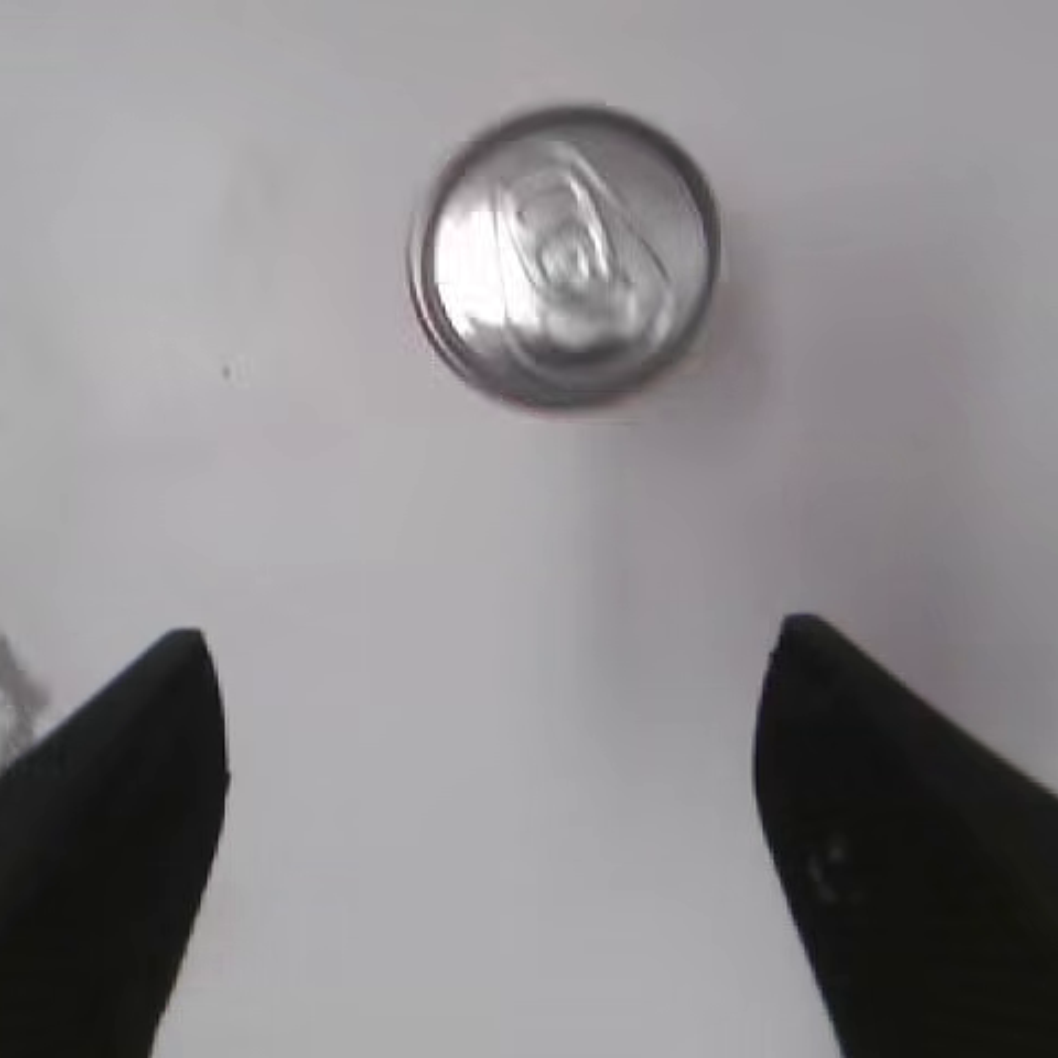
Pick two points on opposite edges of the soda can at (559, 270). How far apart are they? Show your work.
Real size ≈ 5.5 cm
Opposite edges: (496, 398), (636, 118)
Size in pixels = √((636 - 496)² + (398 - 118)²) = 313 px
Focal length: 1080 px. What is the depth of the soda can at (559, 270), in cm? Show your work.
Depth = focal length × real size / size in pixels = 1080 × 5.5 / 313 = 19.0 cm
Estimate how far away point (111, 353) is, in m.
0.318
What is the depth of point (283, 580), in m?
0.330
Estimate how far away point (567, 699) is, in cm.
33.9
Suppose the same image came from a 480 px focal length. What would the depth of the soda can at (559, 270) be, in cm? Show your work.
Depth = focal length × real size / size in pixels = 480 × 5.5 / 313 = 8.4 cm
